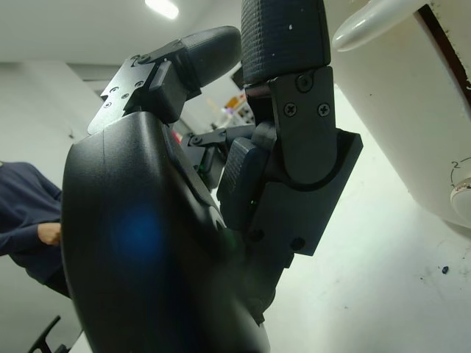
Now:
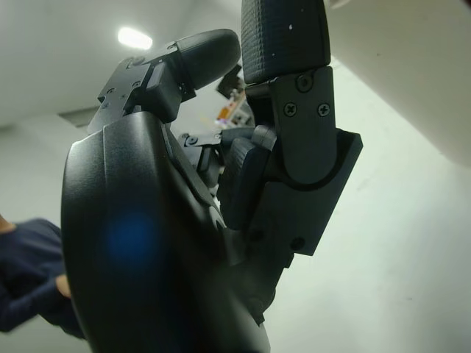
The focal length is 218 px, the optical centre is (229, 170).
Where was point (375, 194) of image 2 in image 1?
[349, 217]
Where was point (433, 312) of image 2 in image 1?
[368, 328]
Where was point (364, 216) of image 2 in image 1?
[334, 234]
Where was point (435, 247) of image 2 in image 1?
[385, 274]
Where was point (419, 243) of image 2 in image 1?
[373, 268]
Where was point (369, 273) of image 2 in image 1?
[324, 284]
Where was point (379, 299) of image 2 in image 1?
[326, 307]
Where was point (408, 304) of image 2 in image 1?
[349, 317]
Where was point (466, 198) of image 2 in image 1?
[423, 239]
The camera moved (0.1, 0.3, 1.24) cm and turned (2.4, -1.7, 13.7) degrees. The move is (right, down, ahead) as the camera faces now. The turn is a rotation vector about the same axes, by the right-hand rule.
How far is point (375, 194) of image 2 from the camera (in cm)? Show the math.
In image 1: (349, 217)
Lens distortion: small
With the camera's turn undone = (349, 217) rotated by (-2.4, 1.7, -13.7) degrees = (368, 196)
Shift in x = 368 - 375 = -7 px, too small to triangulate
Estimated depth ≈ 18.3 cm
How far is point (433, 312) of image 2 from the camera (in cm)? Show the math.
In image 1: (368, 328)
Lens distortion: too large to triangulate
Estimated depth ≈ 10.7 cm
